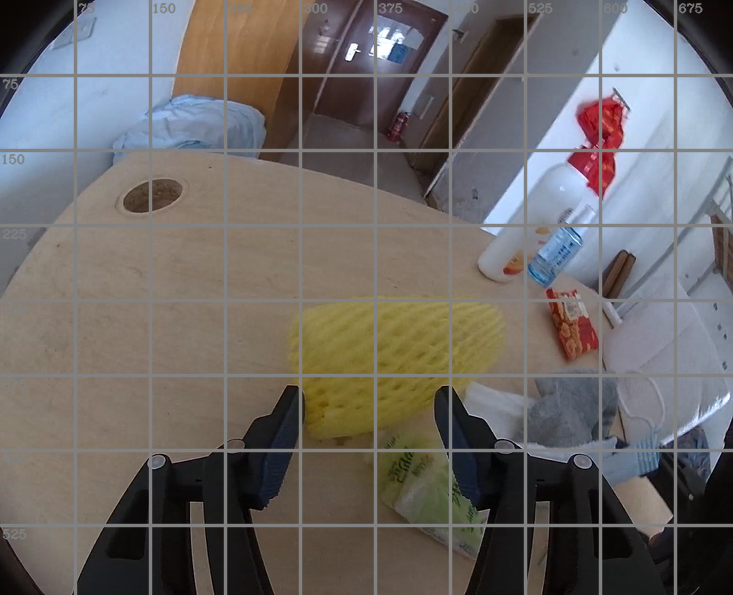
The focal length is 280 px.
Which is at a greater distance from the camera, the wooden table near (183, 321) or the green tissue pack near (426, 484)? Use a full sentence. Comparing how far the wooden table near (183, 321) and the green tissue pack near (426, 484) are from the camera, the farther is the wooden table.
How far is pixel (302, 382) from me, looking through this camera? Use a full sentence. In this image, the depth of pixel (302, 382) is roughly 10.8 centimeters.
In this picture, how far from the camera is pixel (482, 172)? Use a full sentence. Seen from the camera, pixel (482, 172) lies at a depth of 151.6 centimeters.
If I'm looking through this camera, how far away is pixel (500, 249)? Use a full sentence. The z-distance from the camera to pixel (500, 249) is 24.3 centimeters.
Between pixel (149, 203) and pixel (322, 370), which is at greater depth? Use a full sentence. Comparing pixel (322, 370) and pixel (149, 203), the more distant object is pixel (149, 203).
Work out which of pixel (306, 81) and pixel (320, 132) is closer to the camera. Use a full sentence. Of pixel (306, 81) and pixel (320, 132), the camera is closer to pixel (306, 81).
